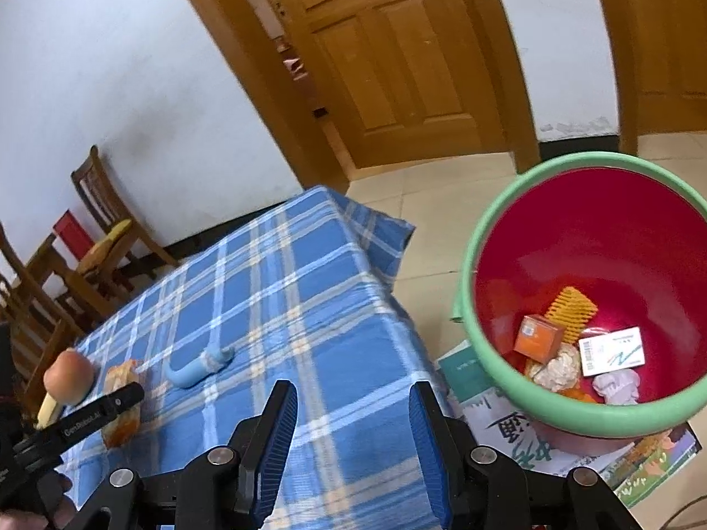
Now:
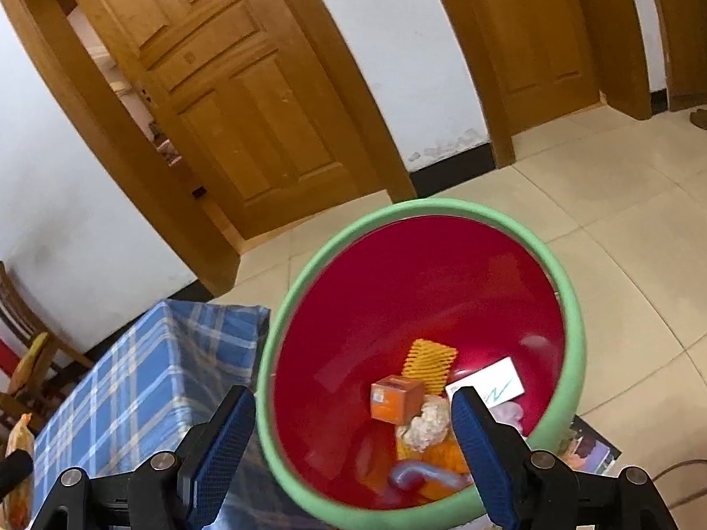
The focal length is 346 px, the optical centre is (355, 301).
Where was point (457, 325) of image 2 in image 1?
[606, 282]
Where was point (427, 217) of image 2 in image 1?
[622, 171]
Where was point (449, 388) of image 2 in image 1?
[581, 342]
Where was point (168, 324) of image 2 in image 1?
[334, 206]
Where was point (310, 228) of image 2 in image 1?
[427, 170]
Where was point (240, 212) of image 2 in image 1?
[357, 140]
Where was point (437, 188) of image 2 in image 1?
hidden
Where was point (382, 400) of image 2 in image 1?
[531, 333]
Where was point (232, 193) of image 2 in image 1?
[354, 119]
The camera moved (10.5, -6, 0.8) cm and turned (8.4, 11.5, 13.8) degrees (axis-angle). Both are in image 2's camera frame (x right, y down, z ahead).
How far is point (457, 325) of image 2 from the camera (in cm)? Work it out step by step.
In image 1: (606, 282)
Lens distortion: too large to triangulate
Depth ≈ 38.3 cm
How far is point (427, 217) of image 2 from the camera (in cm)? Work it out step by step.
In image 1: (622, 171)
Lens distortion: too large to triangulate
Depth ≈ 27.8 cm
